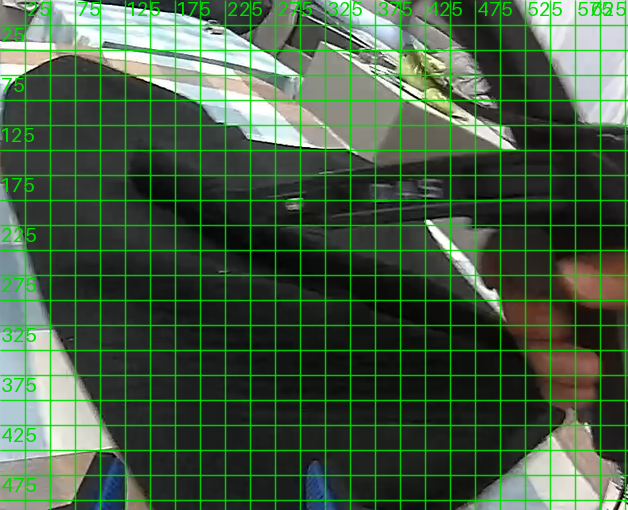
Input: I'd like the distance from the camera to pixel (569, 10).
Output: 342.3cm
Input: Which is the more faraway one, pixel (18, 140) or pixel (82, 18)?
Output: Pixel (82, 18)
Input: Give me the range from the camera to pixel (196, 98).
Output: 59.1cm
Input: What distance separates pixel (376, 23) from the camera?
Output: 274.1cm
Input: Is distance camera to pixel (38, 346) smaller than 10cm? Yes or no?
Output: No
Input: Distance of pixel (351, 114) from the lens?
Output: 109.5cm
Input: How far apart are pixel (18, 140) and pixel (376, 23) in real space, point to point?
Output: 283.1cm
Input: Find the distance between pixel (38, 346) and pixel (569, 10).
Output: 451.2cm
